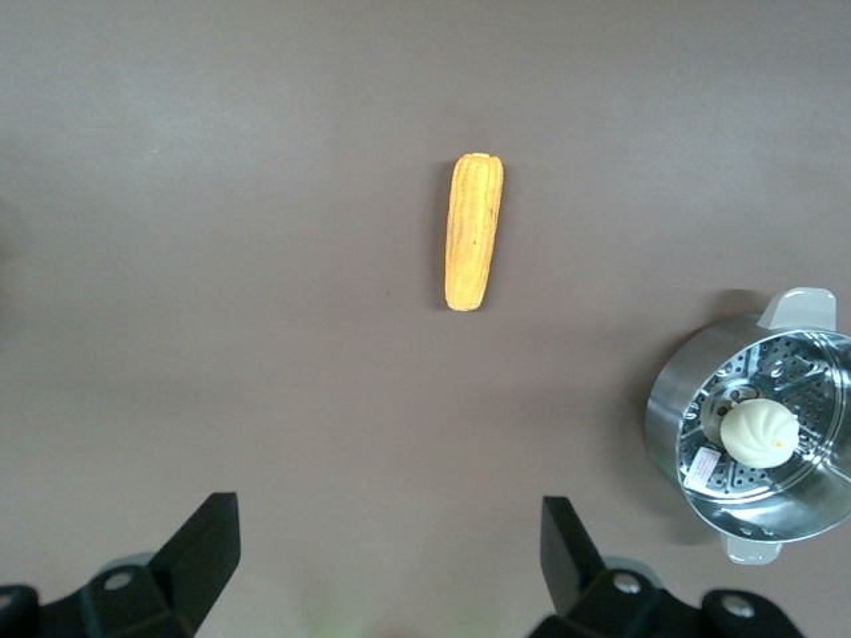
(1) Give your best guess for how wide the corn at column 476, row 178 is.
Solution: 4.8 cm.
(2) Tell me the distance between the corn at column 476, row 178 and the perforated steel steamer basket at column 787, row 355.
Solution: 41.1 cm.
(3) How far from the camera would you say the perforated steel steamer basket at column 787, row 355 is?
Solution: 57.8 cm.
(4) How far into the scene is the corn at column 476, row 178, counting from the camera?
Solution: 49.2 cm.
